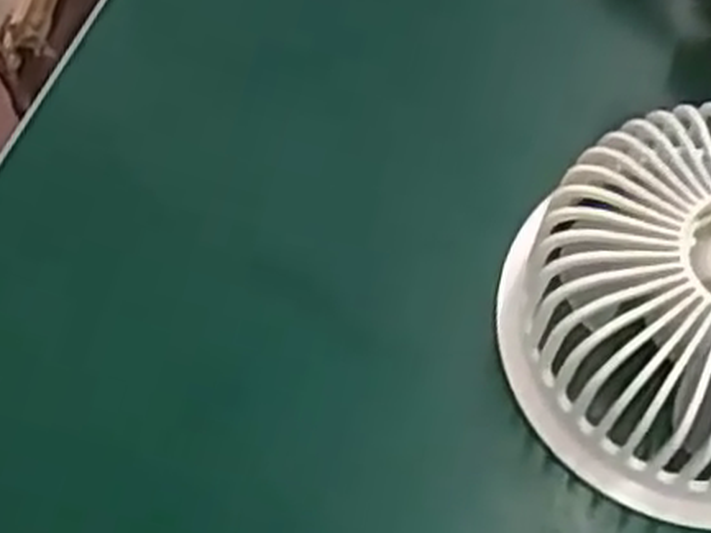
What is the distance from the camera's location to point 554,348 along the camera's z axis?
23.6 cm

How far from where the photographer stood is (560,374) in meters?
0.233

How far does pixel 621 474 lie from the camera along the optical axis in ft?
0.769

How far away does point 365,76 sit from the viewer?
32.8 cm

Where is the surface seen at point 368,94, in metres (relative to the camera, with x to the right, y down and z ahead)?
(0.004, -0.051, 0.329)

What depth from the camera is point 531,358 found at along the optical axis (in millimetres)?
242

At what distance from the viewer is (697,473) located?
22.7 centimetres

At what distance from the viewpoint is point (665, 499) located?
0.766 ft

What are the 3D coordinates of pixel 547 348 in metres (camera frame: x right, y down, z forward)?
(0.041, 0.017, 0.237)

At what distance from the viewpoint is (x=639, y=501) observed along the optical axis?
0.773ft

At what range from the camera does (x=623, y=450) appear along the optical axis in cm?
23.1
